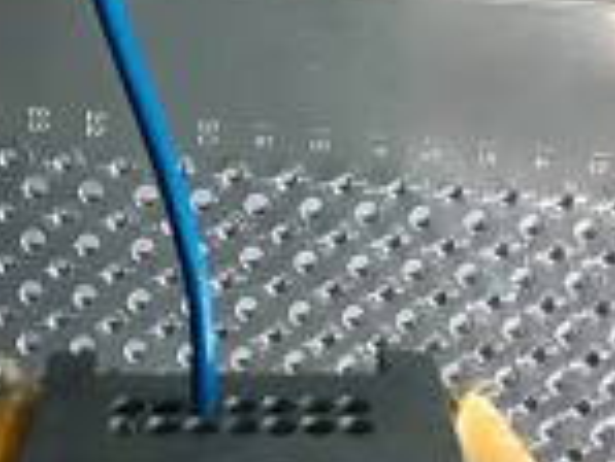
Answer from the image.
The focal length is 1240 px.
(1) Guess how far the spot at (604, 299) is from the lens.
Solution: 46.8 centimetres
(2) What's the camera's distance to the spot at (63, 39)?
Solution: 42.5 centimetres
(3) What's the as-the-crow-flies distance from the spot at (101, 125) to the spot at (109, 286)?
Solution: 6.0 centimetres
(4) how about the spot at (307, 117), is it farther than 75 centimetres from the camera
Answer yes or no.
Solution: no
